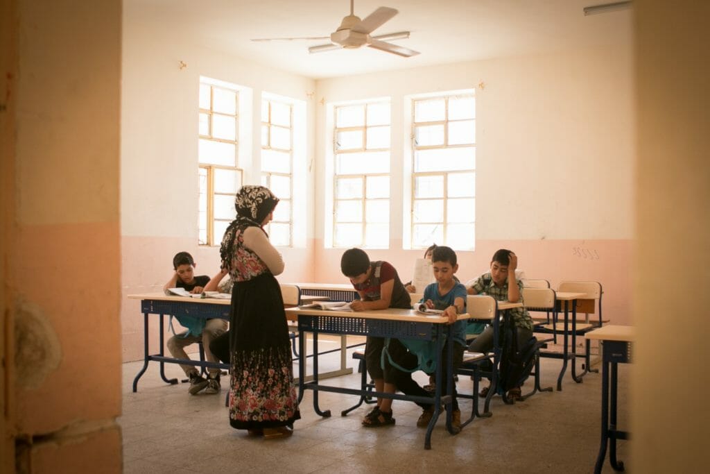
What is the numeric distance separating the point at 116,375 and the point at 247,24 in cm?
653

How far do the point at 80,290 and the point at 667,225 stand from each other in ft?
4.51

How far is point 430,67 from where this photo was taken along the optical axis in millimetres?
9594

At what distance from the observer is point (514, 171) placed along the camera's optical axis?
902 centimetres

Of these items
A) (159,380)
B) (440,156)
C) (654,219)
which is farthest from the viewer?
(440,156)

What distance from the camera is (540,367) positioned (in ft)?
24.1

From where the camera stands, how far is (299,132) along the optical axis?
1034 centimetres

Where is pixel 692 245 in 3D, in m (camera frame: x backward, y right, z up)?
(-1.18, 0.55, -0.01)

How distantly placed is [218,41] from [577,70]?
425 centimetres

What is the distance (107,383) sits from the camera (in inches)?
74.2

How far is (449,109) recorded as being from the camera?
31.8ft

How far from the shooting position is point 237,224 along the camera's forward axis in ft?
14.1

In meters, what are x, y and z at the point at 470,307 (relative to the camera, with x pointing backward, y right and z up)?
(-4.96, 0.79, -0.48)

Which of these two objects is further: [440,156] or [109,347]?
[440,156]

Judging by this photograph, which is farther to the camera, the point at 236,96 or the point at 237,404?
the point at 236,96

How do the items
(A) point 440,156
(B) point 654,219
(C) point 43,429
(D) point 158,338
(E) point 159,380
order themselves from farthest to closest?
1. (A) point 440,156
2. (D) point 158,338
3. (E) point 159,380
4. (C) point 43,429
5. (B) point 654,219

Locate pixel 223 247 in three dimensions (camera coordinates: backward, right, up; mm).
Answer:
(-4336, -786, -62)

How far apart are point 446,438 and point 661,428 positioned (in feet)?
10.9

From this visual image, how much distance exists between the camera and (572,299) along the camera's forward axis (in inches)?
250

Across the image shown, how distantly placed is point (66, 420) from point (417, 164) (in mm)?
8389

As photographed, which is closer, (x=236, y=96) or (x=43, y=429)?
(x=43, y=429)

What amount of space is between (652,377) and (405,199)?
8661 millimetres

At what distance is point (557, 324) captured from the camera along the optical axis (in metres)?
6.91
